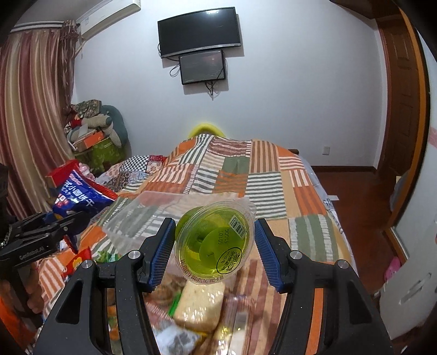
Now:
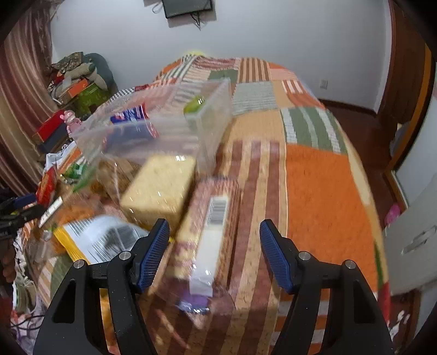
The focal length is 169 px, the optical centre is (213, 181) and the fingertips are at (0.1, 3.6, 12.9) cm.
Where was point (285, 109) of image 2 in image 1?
[292, 220]
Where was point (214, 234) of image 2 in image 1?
[239, 336]
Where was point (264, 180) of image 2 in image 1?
[271, 294]
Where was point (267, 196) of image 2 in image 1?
[272, 306]
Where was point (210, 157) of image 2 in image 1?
[233, 275]
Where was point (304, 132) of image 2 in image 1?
[305, 247]
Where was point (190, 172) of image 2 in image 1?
[222, 295]
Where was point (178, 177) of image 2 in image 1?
[214, 299]
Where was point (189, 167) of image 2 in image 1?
[221, 290]
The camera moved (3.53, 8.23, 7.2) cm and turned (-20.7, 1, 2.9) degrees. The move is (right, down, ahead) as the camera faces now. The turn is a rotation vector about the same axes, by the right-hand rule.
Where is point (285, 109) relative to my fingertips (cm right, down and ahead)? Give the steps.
Same point in image 1: (292, 220)
Lens distortion: too large to triangulate
Depth ≈ 27.3 cm
Right of the camera ≈ 13.3 cm
Down from the camera ≈ -13.3 cm
Offset = (right, down, depth) - fingertips = (13.3, -13.3, 27.3) - (0.1, 3.6, 12.9) = (13.2, -16.9, 14.4) cm
Between the fingers? no
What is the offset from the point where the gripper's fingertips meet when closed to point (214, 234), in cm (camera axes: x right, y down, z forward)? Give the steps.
Same point in image 1: (239, 336)
Lens distortion: too large to triangulate
Depth ≈ 11.8 cm
Right of the camera = (x - centre x) × depth / focal length = (214 - 213) × 11.8 / 169 = 0.1 cm
Down from the camera = (y - centre y) × depth / focal length = (234 - 181) × 11.8 / 169 = 3.7 cm
Offset = (right, down, depth) - fingertips = (0.1, 3.7, 11.8) - (0.1, 3.6, 12.9) = (0.0, 0.1, -1.1) cm
Between the fingers? yes
